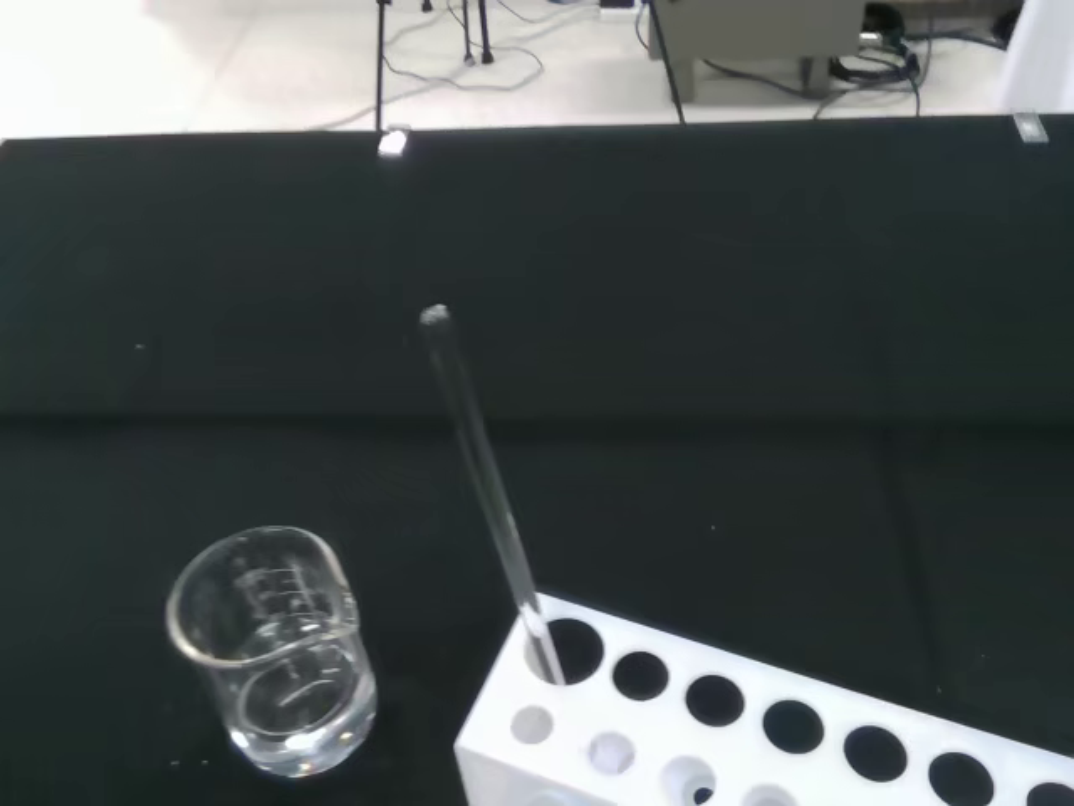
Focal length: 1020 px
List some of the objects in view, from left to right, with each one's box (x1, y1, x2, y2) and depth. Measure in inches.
1. clear glass beaker: [166, 527, 376, 777], 18.4 in
2. glass stirring rod: [420, 306, 566, 685], 11.7 in
3. white test tube rack: [455, 596, 1074, 806], 14.7 in

